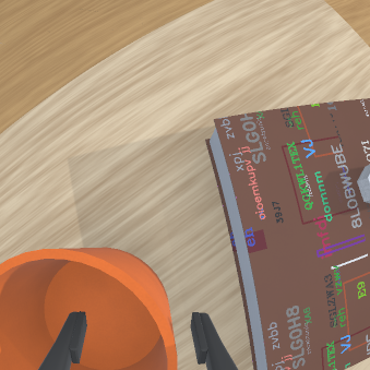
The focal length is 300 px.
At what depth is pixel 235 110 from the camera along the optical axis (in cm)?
17.8

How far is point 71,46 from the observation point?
181mm

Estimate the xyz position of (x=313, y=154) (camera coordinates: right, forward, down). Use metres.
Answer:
(0.066, 0.145, -0.016)

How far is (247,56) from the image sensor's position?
188 mm

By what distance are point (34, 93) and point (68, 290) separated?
12.5 cm

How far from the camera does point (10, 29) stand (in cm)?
18.1

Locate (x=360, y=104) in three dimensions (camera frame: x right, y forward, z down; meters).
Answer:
(0.104, 0.155, -0.048)

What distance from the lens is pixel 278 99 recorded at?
18.3 centimetres

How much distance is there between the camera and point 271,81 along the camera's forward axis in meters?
0.185

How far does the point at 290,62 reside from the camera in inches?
7.48

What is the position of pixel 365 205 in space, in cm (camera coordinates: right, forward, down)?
(9.7, 14.2, 0.9)

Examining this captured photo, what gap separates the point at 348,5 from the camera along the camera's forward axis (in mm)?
212

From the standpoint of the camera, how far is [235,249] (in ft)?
0.529
